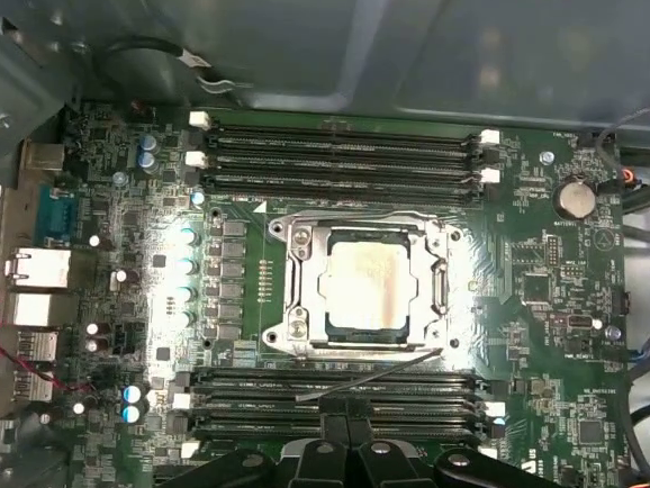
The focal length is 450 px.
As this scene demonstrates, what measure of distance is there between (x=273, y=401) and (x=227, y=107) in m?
0.157

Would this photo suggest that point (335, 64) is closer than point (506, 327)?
Yes

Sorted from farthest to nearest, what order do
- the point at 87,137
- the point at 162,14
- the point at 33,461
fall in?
the point at 87,137 > the point at 33,461 > the point at 162,14

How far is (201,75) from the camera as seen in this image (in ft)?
0.692

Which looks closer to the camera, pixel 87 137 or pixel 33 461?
pixel 33 461

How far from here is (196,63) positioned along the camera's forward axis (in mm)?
199

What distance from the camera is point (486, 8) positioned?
15.5cm

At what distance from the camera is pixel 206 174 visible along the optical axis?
22.3 centimetres

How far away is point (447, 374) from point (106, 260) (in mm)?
185

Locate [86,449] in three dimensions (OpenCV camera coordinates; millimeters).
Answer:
(-118, 101, 215)

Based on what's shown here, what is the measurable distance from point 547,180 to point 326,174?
4.89 inches

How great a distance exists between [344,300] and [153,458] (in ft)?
0.403

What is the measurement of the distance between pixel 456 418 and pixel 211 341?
0.429 ft

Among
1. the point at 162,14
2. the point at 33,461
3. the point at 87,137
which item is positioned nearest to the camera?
the point at 162,14

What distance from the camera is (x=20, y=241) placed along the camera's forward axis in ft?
0.657

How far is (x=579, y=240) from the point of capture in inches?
9.72

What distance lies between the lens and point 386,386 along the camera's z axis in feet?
0.745

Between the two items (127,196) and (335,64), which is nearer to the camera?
(335,64)

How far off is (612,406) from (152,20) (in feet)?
0.951

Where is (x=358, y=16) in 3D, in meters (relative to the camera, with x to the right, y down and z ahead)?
(0.012, -0.085, 0.165)

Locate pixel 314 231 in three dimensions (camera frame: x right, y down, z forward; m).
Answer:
(-0.006, -0.007, 0.230)

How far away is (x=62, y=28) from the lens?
17.0 cm

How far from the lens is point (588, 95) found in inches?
8.47
